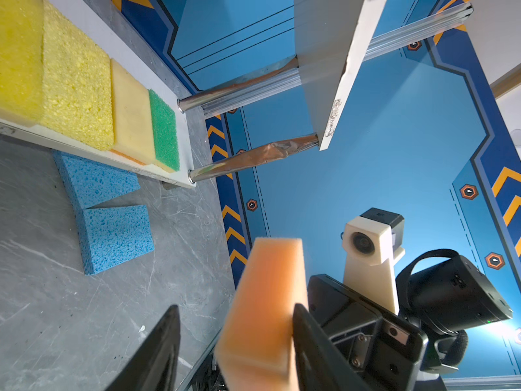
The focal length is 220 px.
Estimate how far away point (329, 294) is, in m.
0.210
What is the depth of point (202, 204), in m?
0.668
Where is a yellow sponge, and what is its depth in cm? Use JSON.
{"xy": [76, 64], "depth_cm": 23.2}
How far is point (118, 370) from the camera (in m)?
0.288
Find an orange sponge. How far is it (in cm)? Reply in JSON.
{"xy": [254, 351], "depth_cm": 8.2}
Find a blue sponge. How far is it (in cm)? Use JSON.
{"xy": [113, 230], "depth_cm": 30.9}
